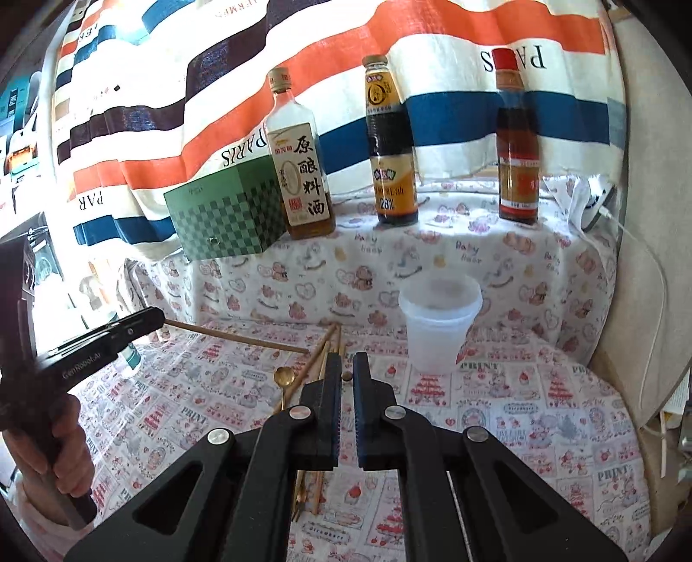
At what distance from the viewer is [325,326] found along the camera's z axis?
0.435 metres

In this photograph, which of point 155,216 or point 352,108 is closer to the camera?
point 352,108

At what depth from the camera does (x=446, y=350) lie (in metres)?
0.282

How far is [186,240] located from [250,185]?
0.166 metres

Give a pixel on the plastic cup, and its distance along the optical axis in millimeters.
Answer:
(437, 329), 266 millimeters

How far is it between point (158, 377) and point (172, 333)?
228mm

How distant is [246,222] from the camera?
342 mm

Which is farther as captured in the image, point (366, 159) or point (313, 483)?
point (366, 159)

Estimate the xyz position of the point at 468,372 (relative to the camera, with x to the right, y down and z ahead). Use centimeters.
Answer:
(15.4, 10.3, 30.0)

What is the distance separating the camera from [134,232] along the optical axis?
435 mm

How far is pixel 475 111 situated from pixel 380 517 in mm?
444

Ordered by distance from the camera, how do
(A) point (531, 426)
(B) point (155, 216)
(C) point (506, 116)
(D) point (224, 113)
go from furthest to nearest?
1. (B) point (155, 216)
2. (D) point (224, 113)
3. (C) point (506, 116)
4. (A) point (531, 426)

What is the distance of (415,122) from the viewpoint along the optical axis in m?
0.260

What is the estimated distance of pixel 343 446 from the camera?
244 mm

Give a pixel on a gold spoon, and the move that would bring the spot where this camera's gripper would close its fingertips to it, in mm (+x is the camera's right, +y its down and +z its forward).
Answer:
(284, 381), offset (-80, 79, 194)

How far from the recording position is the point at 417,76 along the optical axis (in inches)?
8.54

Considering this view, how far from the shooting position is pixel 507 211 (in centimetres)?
31.3

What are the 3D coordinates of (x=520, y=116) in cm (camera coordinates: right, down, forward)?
(22.9, -22.9, 23.4)

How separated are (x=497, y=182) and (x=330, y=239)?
30.5 centimetres
